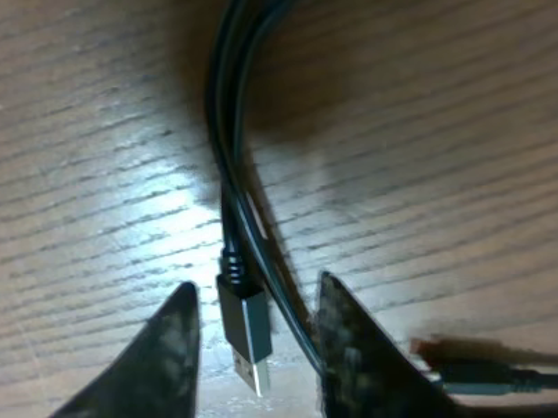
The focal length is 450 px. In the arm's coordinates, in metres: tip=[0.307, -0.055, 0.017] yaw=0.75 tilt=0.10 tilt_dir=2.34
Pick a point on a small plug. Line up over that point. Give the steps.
Small plug: at (243, 299)
Spot straight below the gripper: (249, 282)
Gap right in the picture ≈ -0.001 m
Gap up in the picture ≈ -0.003 m
Picture right, in the arm's axes = (cos(yaw), sin(yaw)) = (cos(0.75), sin(0.75)) = (0.732, 0.682)
Picture up, in the arm's axes = (-sin(yaw), cos(yaw)) = (-0.682, 0.732)
Move = gap right × picture right + gap up × picture up = -0.001 × (0.732, 0.682) + (-0.003) × (-0.682, 0.732) = (0.001, -0.003) m
Goal = tip + move = (0.307, -0.055) + (0.001, -0.003) = (0.308, -0.058) m
Length of the move = √(0.001² + (-0.003)²) = 0.003 m
Lined up to begin with (within 0.02 m)? 0.003 < 0.02, so yes
